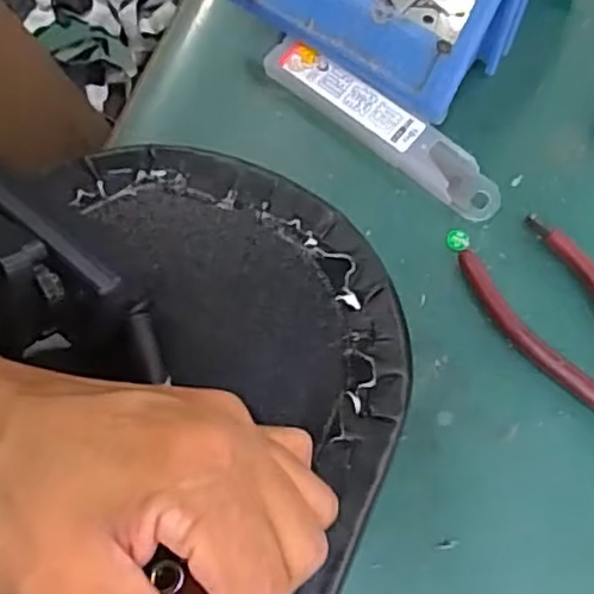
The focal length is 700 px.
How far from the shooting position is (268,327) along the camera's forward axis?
0.256 metres

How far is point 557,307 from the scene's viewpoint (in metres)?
0.306

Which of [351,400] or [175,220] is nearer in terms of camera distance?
[351,400]

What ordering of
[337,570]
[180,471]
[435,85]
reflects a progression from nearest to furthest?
[180,471], [337,570], [435,85]

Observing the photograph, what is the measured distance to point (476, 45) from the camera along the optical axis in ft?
0.962

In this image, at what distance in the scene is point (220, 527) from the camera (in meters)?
0.180

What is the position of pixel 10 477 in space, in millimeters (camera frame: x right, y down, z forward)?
(-65, 42, 175)

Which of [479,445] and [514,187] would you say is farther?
[514,187]

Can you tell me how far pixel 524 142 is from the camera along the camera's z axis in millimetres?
327

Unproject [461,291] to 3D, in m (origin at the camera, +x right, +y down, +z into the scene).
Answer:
(0.075, -0.003, 0.311)

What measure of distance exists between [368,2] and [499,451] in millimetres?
202

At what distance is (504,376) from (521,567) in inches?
3.09

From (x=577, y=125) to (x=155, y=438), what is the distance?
0.259m

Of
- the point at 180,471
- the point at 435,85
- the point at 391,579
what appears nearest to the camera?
the point at 180,471

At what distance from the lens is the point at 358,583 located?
270 millimetres

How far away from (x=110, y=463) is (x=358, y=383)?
0.095m

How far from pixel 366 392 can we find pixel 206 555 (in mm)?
85

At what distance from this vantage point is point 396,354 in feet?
0.819

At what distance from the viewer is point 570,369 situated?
0.284m

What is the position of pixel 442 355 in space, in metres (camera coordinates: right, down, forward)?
(0.064, 0.026, 0.299)

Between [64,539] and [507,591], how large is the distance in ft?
0.586

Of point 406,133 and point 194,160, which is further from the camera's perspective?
point 406,133

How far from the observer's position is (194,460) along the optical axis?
18.0 cm
